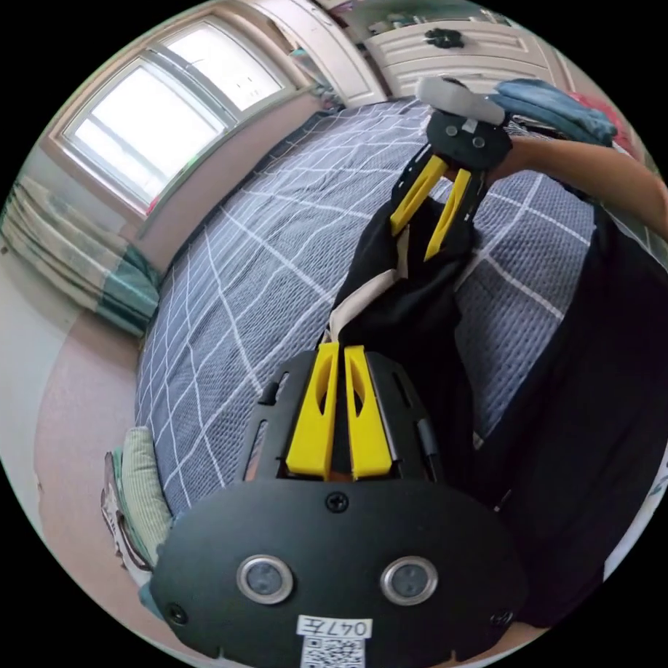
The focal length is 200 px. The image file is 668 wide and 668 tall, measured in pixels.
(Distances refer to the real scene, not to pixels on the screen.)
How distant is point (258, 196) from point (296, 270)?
2.659ft

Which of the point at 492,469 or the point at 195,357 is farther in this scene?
the point at 195,357

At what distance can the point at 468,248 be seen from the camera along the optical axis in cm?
24.2

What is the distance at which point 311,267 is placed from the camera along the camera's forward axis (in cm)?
41.9

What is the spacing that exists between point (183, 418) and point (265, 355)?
0.367 meters

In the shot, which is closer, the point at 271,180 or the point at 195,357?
the point at 195,357

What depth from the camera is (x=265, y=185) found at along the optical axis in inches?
37.43

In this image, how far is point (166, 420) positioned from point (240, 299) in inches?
19.36

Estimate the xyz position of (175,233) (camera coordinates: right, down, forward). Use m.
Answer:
(-1.225, -0.790, 1.199)

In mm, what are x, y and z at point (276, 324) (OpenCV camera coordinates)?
(-111, -20, 391)

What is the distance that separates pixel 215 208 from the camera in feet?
4.156

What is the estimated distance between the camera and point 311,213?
0.533m

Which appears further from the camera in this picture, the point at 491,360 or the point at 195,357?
the point at 195,357

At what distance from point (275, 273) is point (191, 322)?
1.426ft

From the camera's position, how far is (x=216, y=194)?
1215 millimetres

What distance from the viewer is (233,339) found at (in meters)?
0.440

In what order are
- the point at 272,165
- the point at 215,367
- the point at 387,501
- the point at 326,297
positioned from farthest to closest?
the point at 272,165
the point at 215,367
the point at 326,297
the point at 387,501

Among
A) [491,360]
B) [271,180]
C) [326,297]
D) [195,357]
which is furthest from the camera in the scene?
[271,180]

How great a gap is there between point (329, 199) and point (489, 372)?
0.593 metres

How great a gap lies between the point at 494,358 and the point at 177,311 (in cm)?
113.5

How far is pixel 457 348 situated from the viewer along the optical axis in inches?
8.25

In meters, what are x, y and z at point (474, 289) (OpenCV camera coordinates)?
(0.187, -0.062, 0.232)

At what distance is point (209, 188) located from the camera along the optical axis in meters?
1.154
